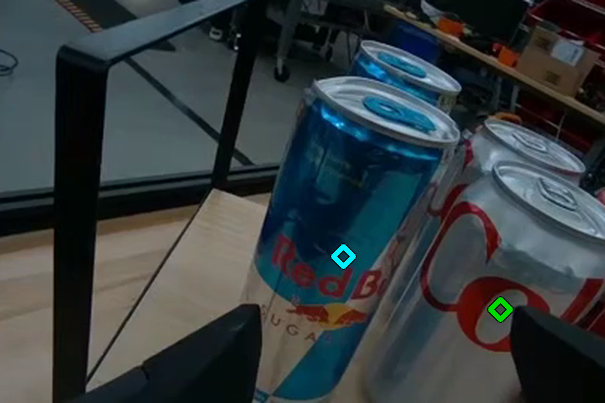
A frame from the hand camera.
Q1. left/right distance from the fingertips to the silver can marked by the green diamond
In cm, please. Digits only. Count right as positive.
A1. 4.5

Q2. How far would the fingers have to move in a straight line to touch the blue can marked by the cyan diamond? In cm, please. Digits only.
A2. 5.4

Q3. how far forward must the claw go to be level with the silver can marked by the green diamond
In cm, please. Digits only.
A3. 6.0

